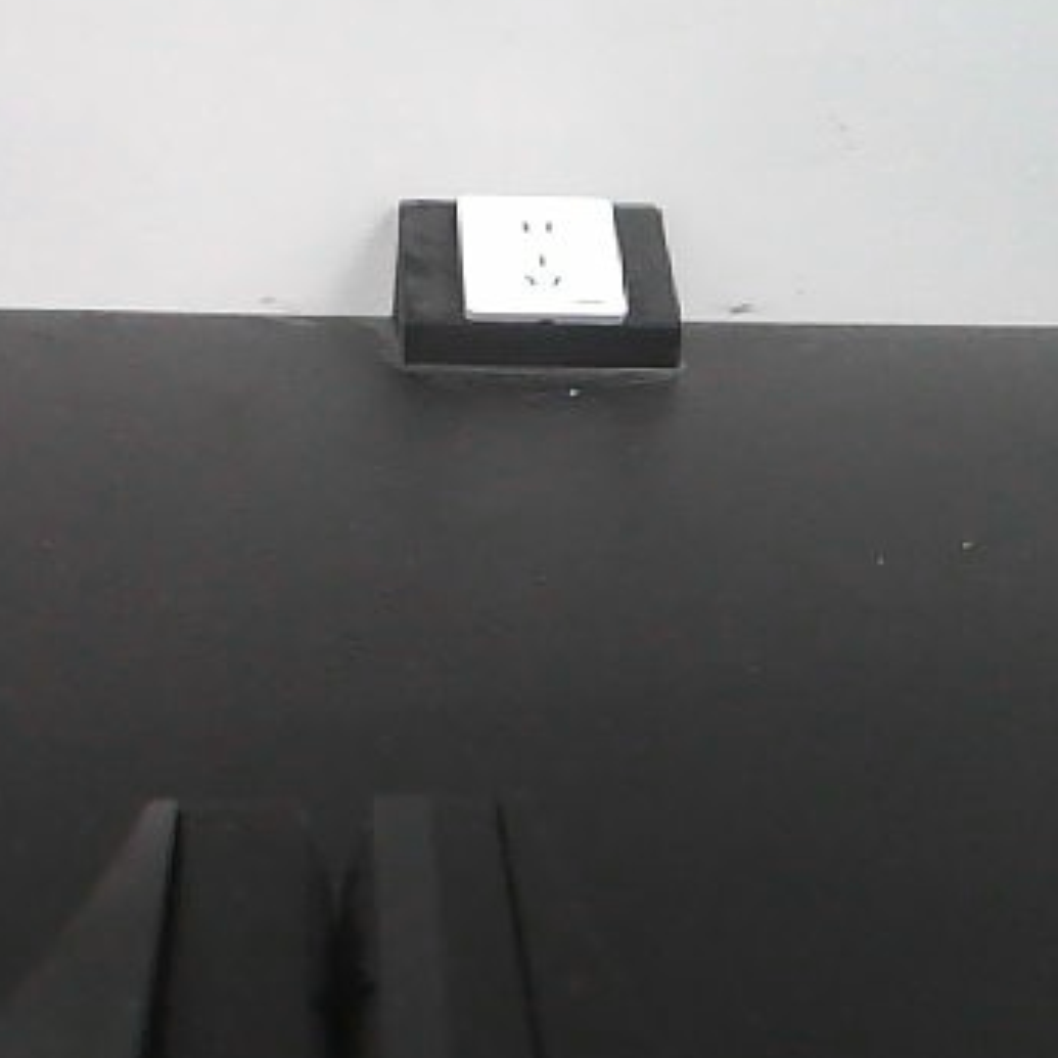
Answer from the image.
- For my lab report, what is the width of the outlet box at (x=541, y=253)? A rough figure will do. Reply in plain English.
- Around 9 centimeters across.
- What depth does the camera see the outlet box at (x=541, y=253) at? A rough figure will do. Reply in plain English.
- About 80 centimeters.
